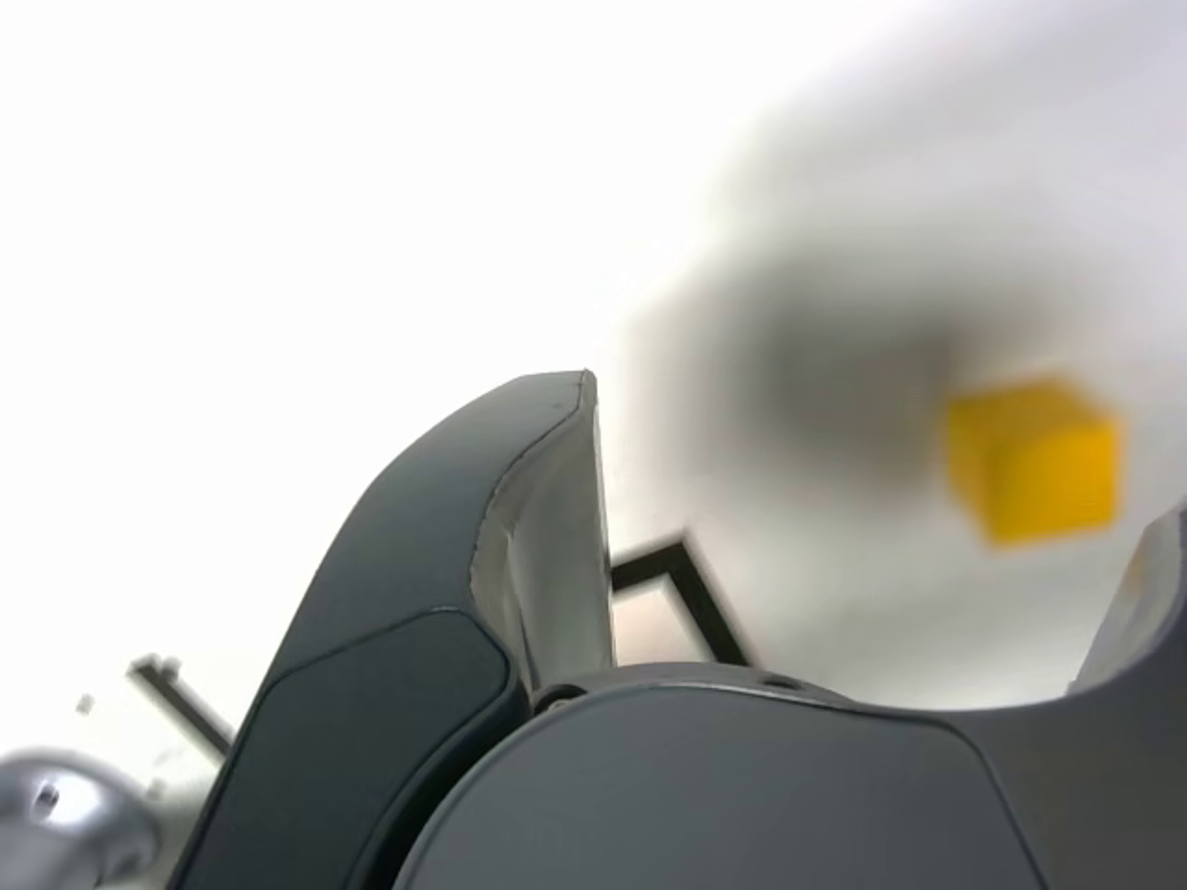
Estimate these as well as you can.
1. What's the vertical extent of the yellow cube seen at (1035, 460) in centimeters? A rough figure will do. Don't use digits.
Four centimetres.
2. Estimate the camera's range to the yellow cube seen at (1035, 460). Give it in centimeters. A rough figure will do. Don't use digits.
Twenty-three centimetres.
